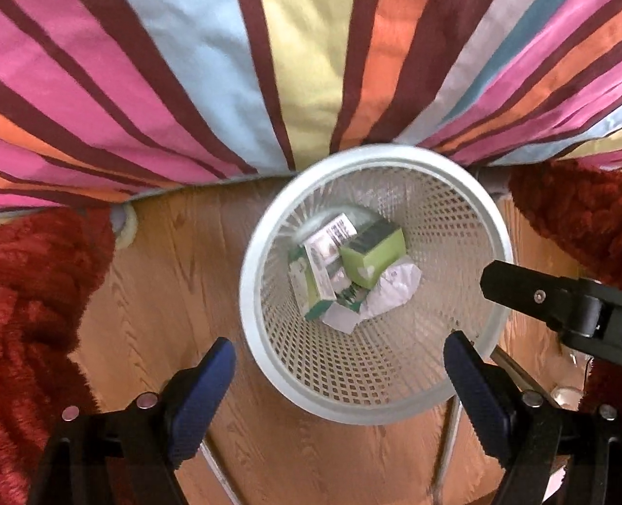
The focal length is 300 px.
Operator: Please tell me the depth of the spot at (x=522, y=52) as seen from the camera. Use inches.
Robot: Looks like 3 in.
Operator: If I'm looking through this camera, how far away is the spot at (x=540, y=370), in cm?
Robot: The camera is 55 cm from the spot at (x=540, y=370).
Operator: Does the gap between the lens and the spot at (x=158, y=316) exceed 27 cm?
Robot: yes
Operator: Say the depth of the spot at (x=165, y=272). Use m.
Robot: Estimated at 0.45 m.
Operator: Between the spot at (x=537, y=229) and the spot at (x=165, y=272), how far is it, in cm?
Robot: Somewhere around 56 cm.
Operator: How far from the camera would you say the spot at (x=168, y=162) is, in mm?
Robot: I'd estimate 183 mm.
